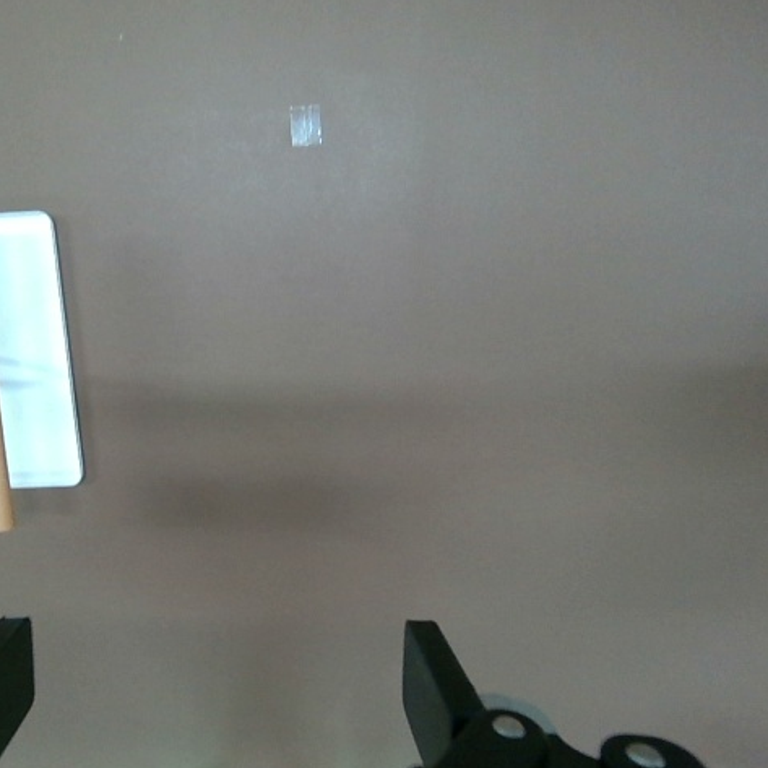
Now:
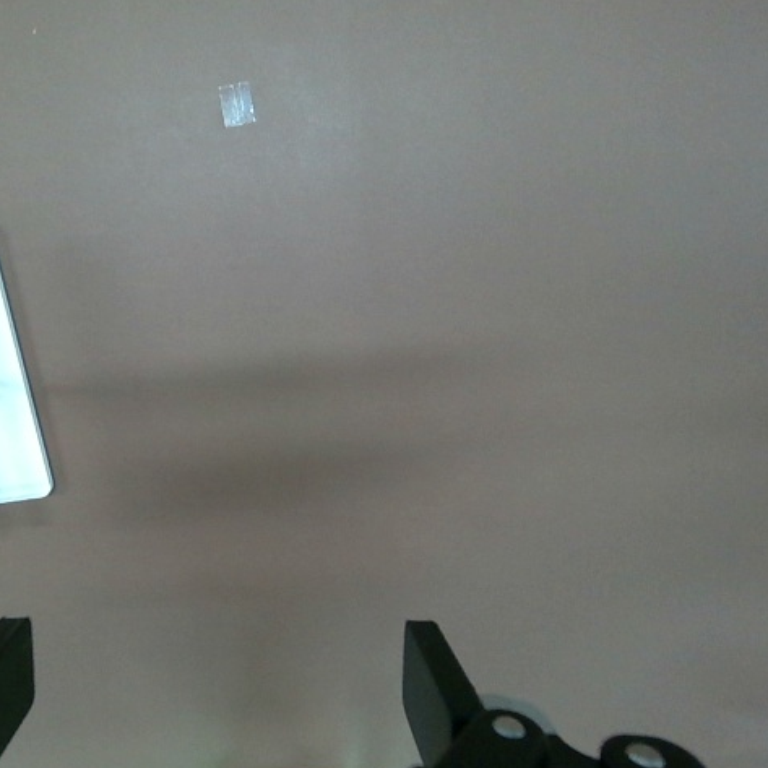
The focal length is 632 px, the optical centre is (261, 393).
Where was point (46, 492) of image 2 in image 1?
[75, 481]
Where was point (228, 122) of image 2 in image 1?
[295, 141]
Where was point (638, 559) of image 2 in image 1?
[649, 604]
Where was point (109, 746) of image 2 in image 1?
[106, 741]
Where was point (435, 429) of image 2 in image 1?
[463, 456]
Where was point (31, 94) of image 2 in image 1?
[110, 96]
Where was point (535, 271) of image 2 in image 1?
[574, 313]
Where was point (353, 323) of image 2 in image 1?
[394, 346]
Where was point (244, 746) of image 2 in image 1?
[240, 754]
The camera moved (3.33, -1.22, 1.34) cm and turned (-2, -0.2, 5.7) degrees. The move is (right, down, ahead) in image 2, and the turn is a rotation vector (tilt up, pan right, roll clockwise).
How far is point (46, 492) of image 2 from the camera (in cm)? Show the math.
Match in image 1: (75, 481)
Lens distortion: small
Without the rotation = (75, 481) rotated by (2, 0.2, -5.7) degrees = (87, 476)
Parallax in x = 87 − 46 = 41 px
Pixels from centre = 87 − 261 = -174 px
Depth = (focal length × move right − pixels from centre × move ahead) ÷ parallax = (632 × 3.33 − (-174) × 1.34) ÷ 41 = (2104.56 − (-233.16)) ÷ 41 = 2337.72 ÷ 41 = 57.0 cm
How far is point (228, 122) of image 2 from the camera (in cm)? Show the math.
Match in image 1: (295, 141)
Lens distortion: small
Without the rotation = (295, 141) rotated by (2, 0.2, -5.7) degrees = (271, 113)
Parallax in x = 271 − 228 = 43 px
Pixels from centre = 271 − 261 = 10 px
Depth = (focal length × move right − pixels from centre × move ahead) ÷ parallax = (632 × 3.33 − 10 × 1.34) ÷ 43 = (2104.56 − 13.4) ÷ 43 = 2091.16 ÷ 43 = 48.6 cm
